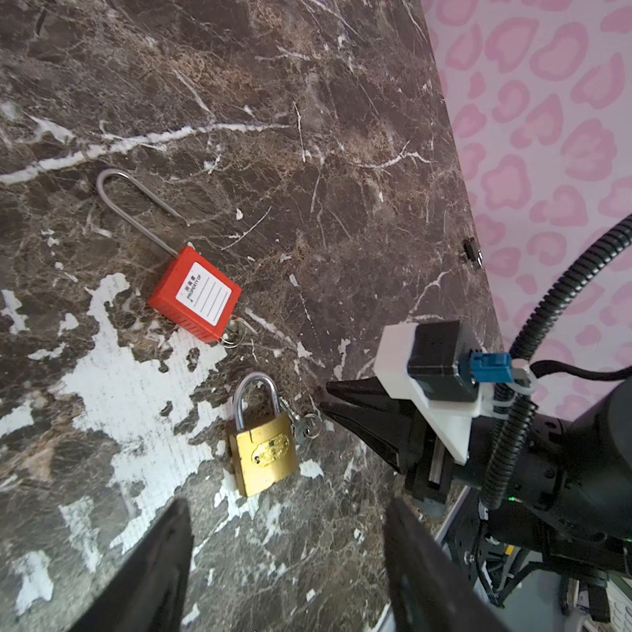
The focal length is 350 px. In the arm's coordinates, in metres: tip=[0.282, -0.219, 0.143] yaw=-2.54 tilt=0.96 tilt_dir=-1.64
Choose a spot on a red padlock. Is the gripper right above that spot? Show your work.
Red padlock: pixel (195, 297)
Spot straight below the gripper: (115, 463)
Error right in the picture ~ 0.030 m
Error up in the picture ~ 0.088 m
Picture right, in the arm's axes = (cos(yaw), sin(yaw)) = (cos(-2.54), sin(-2.54)) = (-0.824, -0.566)
Picture up, in the arm's axes = (-sin(yaw), cos(yaw)) = (0.566, -0.824)
Move = error right * picture right + error up * picture up = 0.030 * (-0.824, -0.566) + 0.088 * (0.566, -0.824) = (0.025, -0.089) m
New position = tip + move = (0.282, -0.219) + (0.025, -0.089) = (0.307, -0.308) m
Distance to move = sqrt(0.025**2 + (-0.089)**2) = 0.092 m
Lined up (within 0.02 m)? 0.092 >= 0.02, so no
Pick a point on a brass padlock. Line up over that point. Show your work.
Brass padlock: pixel (262, 448)
Spot straight below the gripper: (115, 463)
Error right in the picture ~ 0.087 m
Error up in the picture ~ 0.002 m
Picture right, in the arm's axes = (cos(yaw), sin(yaw)) = (cos(-2.54), sin(-2.54)) = (-0.824, -0.566)
Picture up, in the arm's axes = (-sin(yaw), cos(yaw)) = (0.566, -0.824)
Move = error right * picture right + error up * picture up = 0.087 * (-0.824, -0.566) + 0.002 * (0.566, -0.824) = (-0.071, -0.051) m
New position = tip + move = (0.282, -0.219) + (-0.071, -0.051) = (0.211, -0.270) m
Distance to move = sqrt((-0.071)**2 + (-0.051)**2) = 0.087 m
Lined up to begin with (within 0.02 m)? 0.087 >= 0.02, so no
